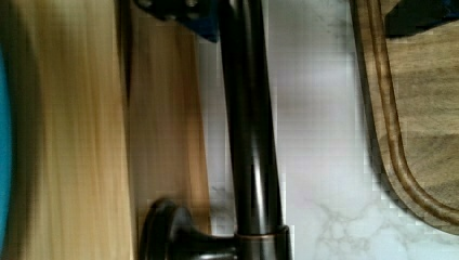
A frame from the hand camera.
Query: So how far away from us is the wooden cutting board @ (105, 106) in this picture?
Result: 115 millimetres
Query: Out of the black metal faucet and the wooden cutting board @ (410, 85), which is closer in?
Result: the black metal faucet
